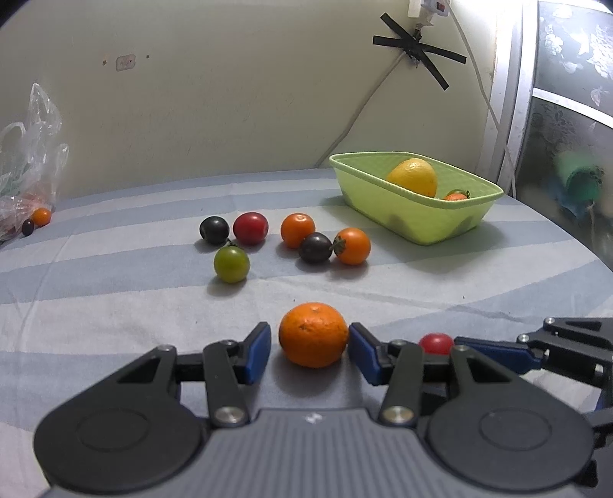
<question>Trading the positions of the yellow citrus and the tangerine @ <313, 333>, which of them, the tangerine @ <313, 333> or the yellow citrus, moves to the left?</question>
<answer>the yellow citrus</answer>
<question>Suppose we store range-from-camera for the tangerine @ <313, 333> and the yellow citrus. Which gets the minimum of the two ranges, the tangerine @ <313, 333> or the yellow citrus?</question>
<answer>the tangerine</answer>
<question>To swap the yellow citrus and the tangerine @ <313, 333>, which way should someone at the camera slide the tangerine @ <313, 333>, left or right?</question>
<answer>right</answer>
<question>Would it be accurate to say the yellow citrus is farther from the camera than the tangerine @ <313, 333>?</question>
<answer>yes</answer>
